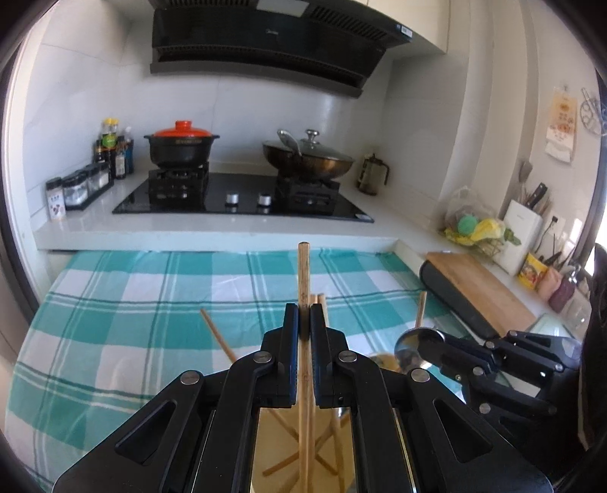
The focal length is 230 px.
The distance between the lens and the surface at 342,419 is 17.1 cm.
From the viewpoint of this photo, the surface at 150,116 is 70.9 cm away.
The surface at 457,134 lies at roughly 60.9 cm from the camera.
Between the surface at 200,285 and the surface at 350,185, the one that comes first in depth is the surface at 200,285.
